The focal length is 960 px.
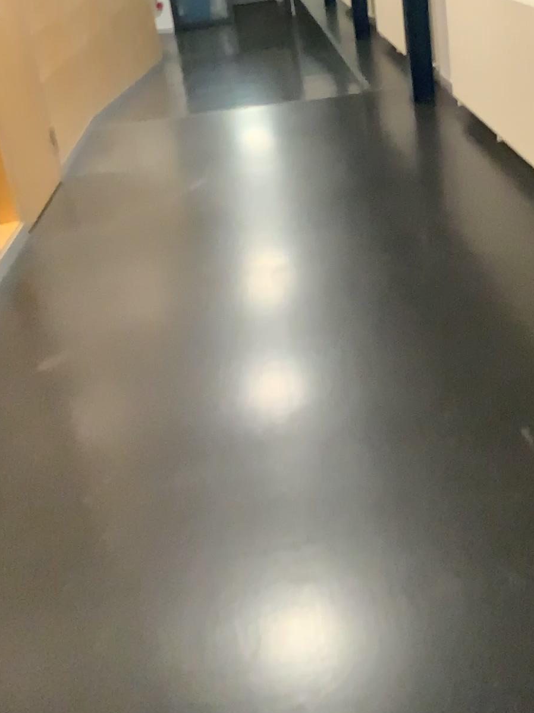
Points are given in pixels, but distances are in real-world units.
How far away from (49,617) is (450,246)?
225 centimetres

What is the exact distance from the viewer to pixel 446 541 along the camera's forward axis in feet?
7.15

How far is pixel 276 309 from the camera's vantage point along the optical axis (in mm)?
3487

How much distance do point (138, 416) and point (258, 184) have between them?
2269 mm

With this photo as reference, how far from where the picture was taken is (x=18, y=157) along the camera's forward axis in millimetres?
4662

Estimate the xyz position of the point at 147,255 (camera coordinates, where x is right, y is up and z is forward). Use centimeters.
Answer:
(-52, 44, 420)

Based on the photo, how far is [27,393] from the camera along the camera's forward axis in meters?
3.20

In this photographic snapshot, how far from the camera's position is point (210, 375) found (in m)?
3.10

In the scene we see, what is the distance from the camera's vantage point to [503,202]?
4.25 meters

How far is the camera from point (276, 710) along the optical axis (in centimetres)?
184

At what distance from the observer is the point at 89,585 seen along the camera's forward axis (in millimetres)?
2263

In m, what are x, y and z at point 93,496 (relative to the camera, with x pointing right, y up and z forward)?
(-0.45, -0.36, 2.59)

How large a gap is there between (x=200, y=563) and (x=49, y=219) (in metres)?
3.03

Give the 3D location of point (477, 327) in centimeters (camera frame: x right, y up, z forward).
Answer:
(70, 10, 314)

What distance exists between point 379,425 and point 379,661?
876mm

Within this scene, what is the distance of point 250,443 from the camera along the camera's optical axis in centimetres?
270
